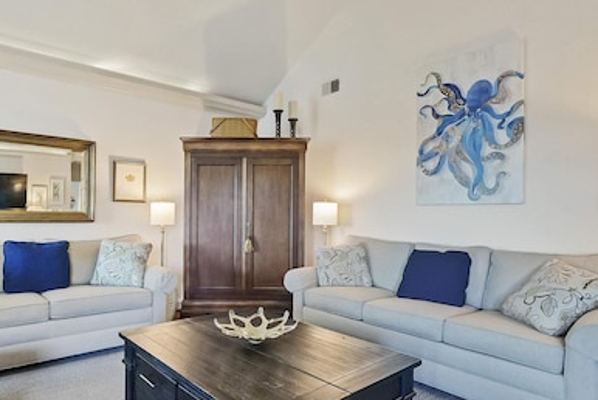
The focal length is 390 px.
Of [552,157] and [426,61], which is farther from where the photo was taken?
[426,61]

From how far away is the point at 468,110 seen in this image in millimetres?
3456

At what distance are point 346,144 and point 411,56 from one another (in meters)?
1.08

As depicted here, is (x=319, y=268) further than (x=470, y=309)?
Yes

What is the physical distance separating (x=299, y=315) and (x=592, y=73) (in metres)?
2.81

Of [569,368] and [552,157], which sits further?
[552,157]

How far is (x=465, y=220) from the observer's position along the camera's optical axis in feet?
11.4

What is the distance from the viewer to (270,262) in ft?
13.5

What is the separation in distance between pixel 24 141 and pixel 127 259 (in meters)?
1.53

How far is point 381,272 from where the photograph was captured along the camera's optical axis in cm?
355

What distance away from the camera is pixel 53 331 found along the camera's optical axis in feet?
8.89

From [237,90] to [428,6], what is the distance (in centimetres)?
233

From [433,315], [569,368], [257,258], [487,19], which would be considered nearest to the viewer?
[569,368]

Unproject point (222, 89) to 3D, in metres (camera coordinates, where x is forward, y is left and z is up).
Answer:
(4.86, 0.98, 1.37)

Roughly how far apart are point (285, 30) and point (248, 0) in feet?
2.06

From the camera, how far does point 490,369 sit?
7.56 ft

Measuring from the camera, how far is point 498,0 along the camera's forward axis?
3328 mm

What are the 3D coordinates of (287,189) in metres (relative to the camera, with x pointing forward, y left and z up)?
(4.15, 0.14, 0.10)

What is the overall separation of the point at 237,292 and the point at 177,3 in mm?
2866

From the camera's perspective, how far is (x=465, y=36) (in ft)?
11.5

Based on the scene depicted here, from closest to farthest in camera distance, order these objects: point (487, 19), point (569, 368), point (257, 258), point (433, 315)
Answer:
point (569, 368)
point (433, 315)
point (487, 19)
point (257, 258)

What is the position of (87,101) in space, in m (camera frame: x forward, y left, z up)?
(3.91, 2.19, 1.01)

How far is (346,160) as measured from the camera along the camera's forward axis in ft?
14.5
